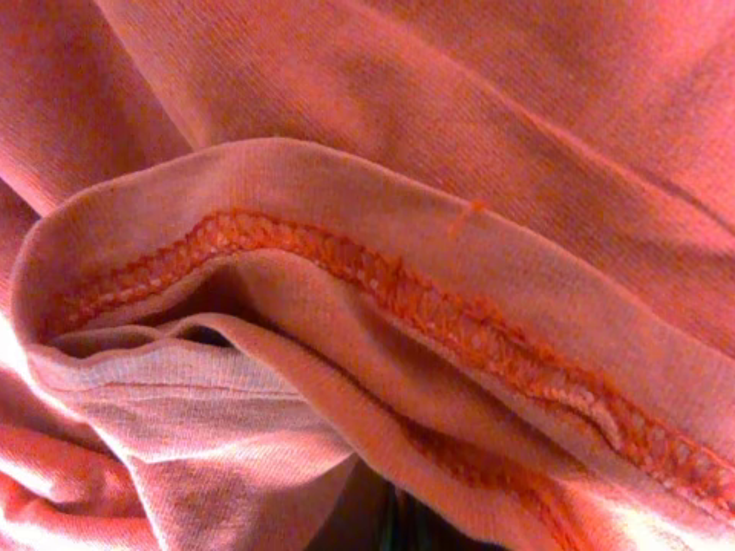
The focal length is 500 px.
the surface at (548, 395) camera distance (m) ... 0.070
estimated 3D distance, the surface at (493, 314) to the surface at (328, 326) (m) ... 0.026
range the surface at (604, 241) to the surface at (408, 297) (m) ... 0.032
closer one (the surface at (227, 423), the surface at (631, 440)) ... surface at (631, 440)
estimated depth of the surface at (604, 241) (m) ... 0.075
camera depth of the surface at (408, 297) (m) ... 0.075
